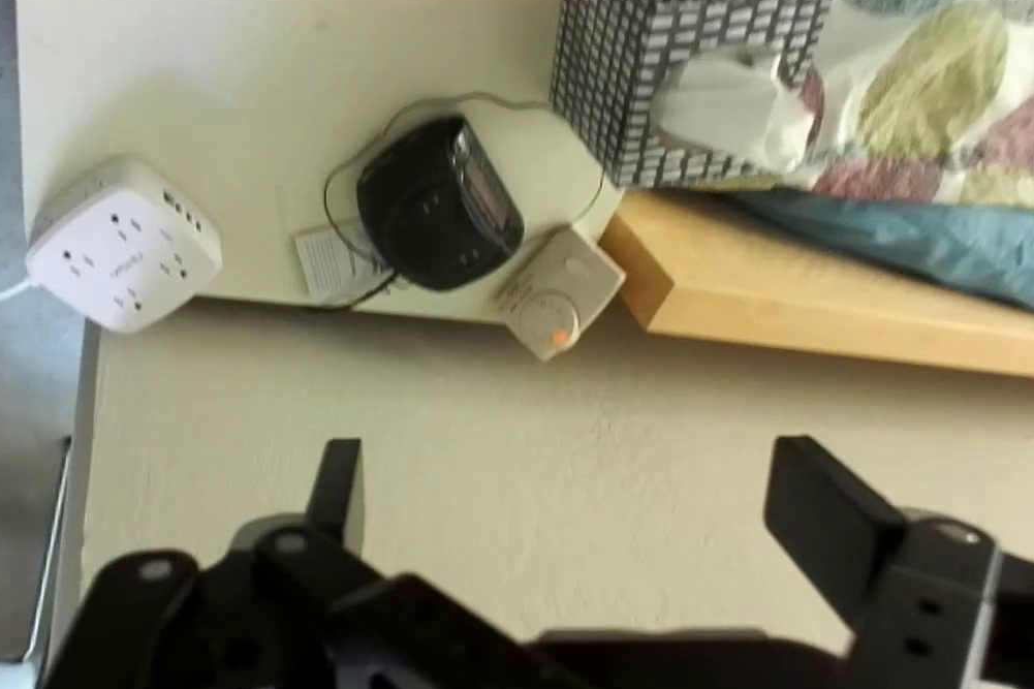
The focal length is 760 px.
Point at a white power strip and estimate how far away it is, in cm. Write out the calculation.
Position in the image: (122, 257)
Edge pixels: (62, 192), (177, 307)
Size in the image = √((177 − 62)² + (307 − 192)²) = 163 px
Real size ≈ 11.2 cm
Distance = focal length × real size / size in the image = 760 × 11.2 / 163 = 52.2 cm
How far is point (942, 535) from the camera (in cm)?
11.6
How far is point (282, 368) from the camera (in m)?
0.625
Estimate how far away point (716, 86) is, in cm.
40.8
